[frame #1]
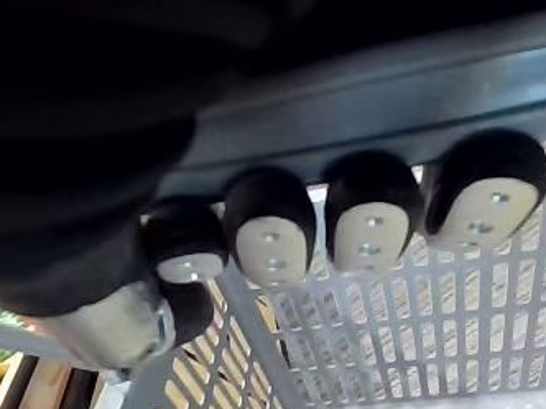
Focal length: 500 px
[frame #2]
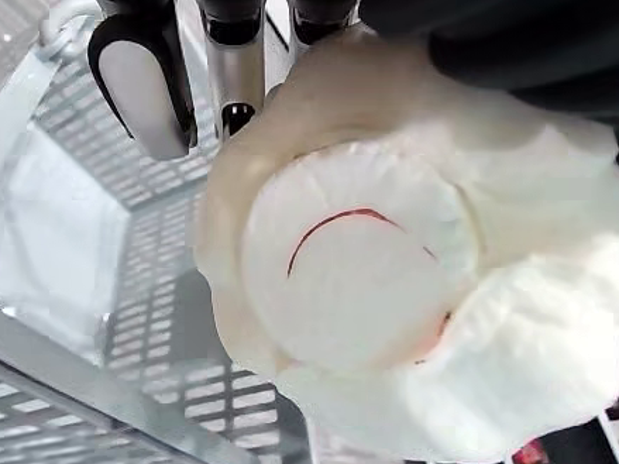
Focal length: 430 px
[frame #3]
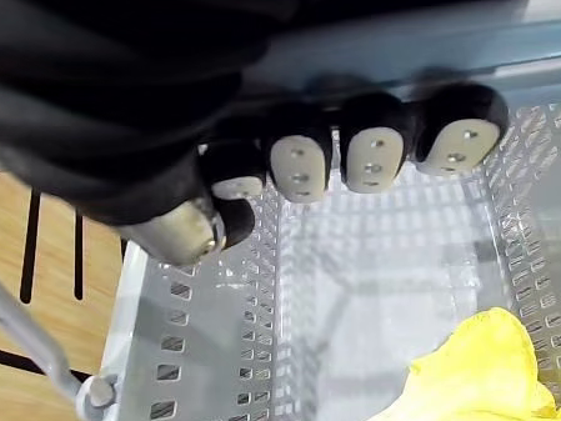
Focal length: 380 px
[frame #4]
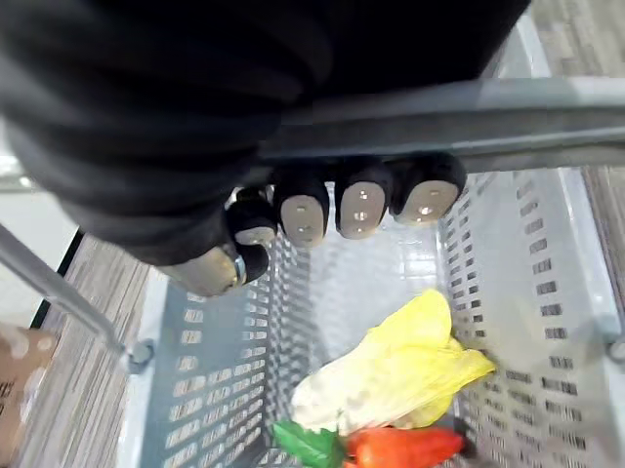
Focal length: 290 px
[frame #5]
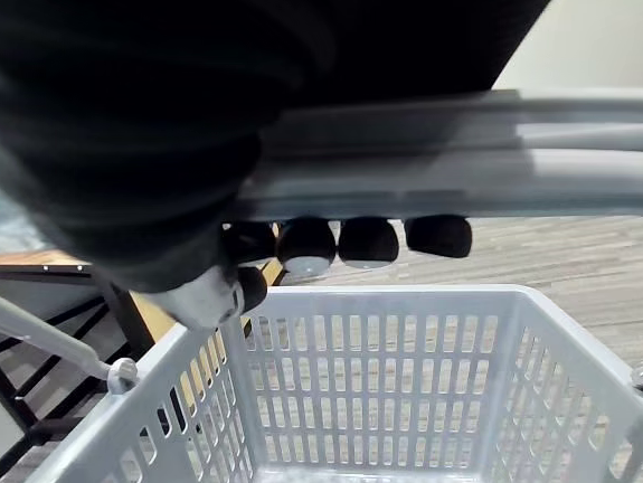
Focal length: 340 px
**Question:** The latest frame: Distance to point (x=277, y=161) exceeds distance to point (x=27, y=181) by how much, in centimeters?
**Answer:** The gap is 2.9 cm.

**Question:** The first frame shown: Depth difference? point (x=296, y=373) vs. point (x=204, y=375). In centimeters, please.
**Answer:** The gap is 10.2 cm.

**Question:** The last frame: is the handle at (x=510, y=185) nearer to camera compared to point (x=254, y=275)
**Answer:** yes

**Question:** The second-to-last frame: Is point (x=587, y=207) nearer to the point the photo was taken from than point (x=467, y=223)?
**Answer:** yes

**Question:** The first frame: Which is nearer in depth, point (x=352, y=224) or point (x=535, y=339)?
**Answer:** Looks like point (x=352, y=224).

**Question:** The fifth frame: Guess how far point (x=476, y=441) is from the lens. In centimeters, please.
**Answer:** Around 30.6 cm.

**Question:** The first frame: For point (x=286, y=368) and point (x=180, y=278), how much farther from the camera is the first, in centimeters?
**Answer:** Estimated 27.3 cm.

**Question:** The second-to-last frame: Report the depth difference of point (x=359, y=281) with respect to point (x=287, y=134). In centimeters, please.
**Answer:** Roughly 29.2 cm farther from the camera.

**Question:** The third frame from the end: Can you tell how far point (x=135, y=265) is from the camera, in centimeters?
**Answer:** 20.7 cm or so.

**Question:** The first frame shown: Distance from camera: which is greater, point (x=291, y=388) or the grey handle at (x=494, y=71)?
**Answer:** Point (x=291, y=388) is more distant.

